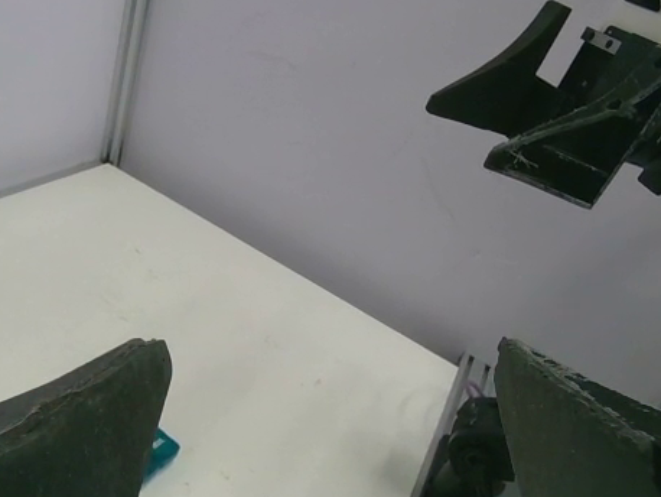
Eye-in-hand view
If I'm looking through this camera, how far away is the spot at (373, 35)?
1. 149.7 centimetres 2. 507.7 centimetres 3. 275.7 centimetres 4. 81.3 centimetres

4

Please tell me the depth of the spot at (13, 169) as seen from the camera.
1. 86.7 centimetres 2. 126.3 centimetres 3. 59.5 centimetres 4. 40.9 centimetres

1

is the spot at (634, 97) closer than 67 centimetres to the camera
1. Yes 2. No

1

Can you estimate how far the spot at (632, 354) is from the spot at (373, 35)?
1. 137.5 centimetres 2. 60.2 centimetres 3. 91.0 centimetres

2

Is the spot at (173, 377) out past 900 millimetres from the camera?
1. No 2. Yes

1

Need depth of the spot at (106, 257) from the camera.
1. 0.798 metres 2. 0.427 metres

1

